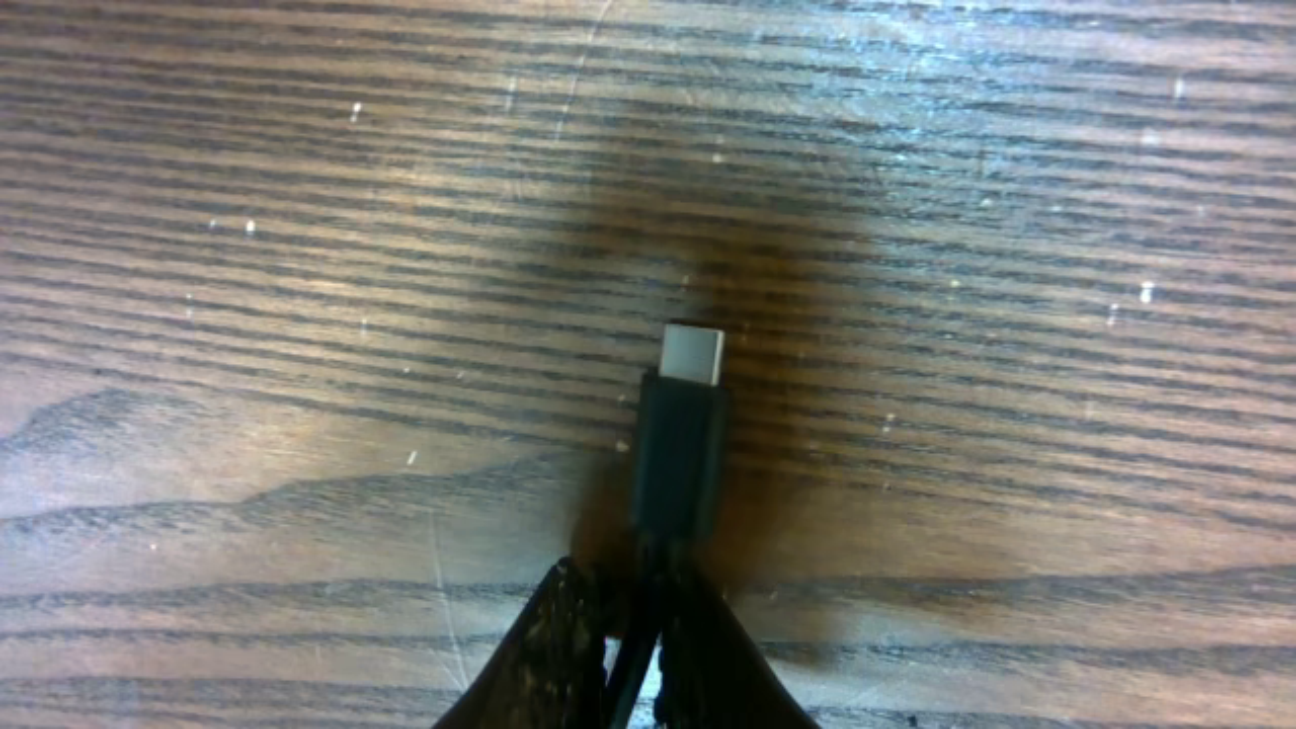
the black connector at column 681, row 428 span across: 12 millimetres.
the black connector at column 681, row 428 overall length: 29 millimetres.
depth at the black connector at column 681, row 428: 85 millimetres.
